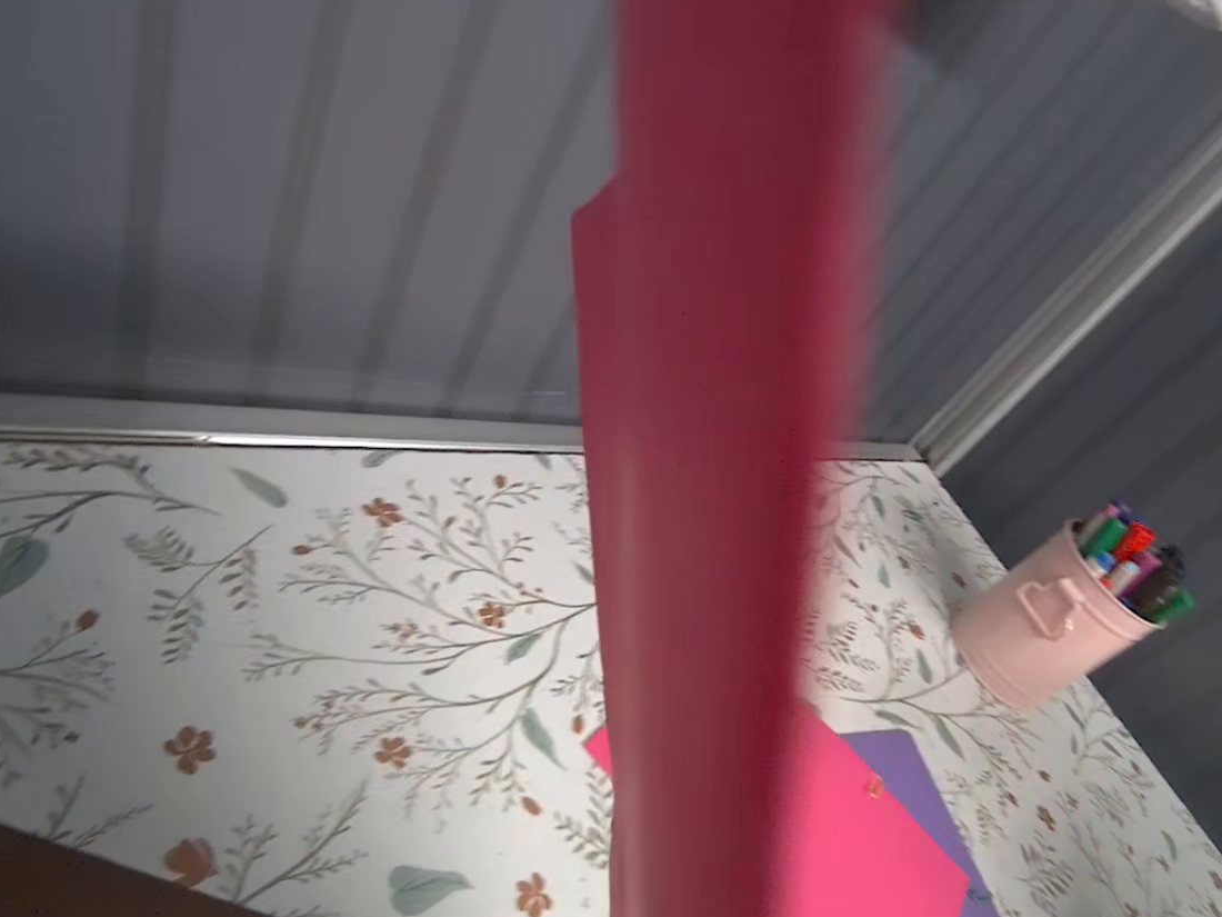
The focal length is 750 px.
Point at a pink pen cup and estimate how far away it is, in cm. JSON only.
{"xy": [1047, 627], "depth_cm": 54.5}
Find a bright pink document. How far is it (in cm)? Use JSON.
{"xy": [869, 895], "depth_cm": 40.3}
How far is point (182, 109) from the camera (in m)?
0.294
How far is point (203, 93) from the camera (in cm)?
29.3
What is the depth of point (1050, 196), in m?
0.598
